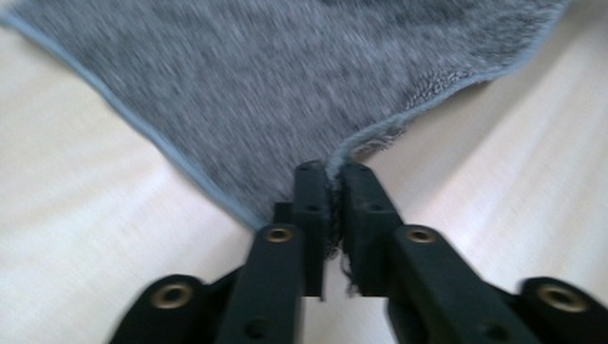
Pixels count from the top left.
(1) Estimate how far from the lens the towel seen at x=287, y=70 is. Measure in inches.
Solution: 6.9 in
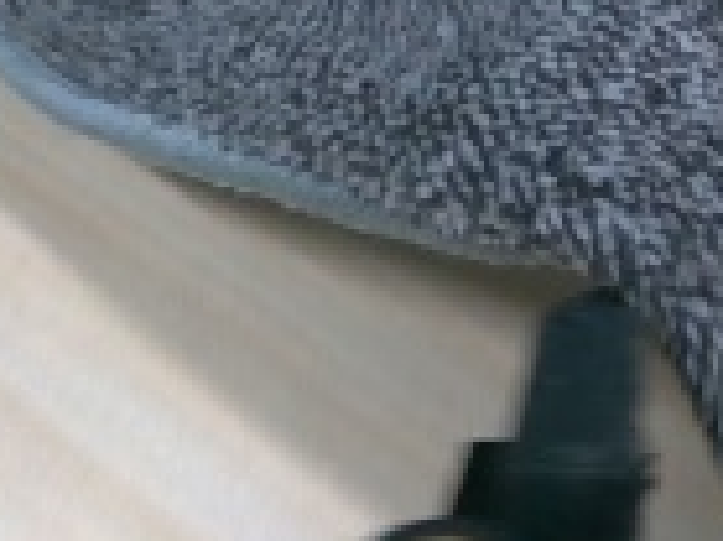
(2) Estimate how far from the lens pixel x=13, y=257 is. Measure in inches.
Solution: 7.2 in
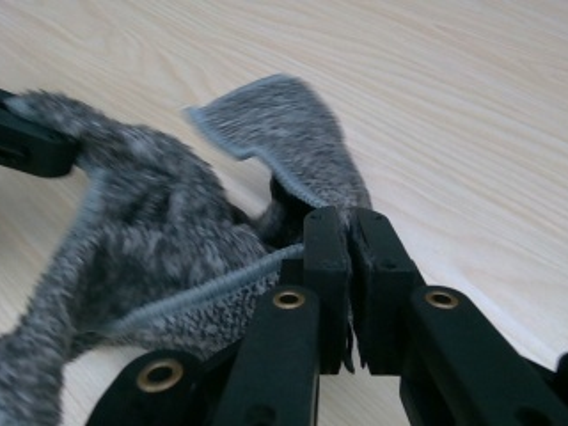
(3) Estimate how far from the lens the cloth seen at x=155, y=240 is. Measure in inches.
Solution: 5.8 in
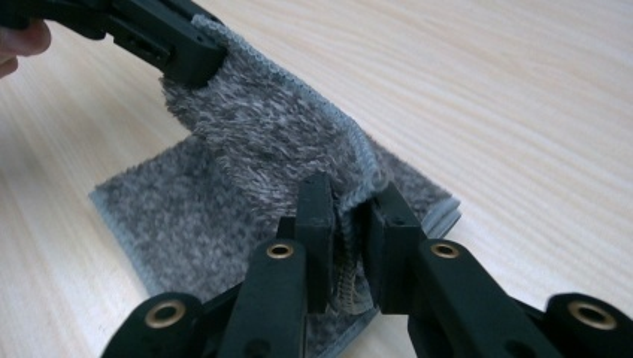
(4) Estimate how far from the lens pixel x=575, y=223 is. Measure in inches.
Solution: 6.7 in
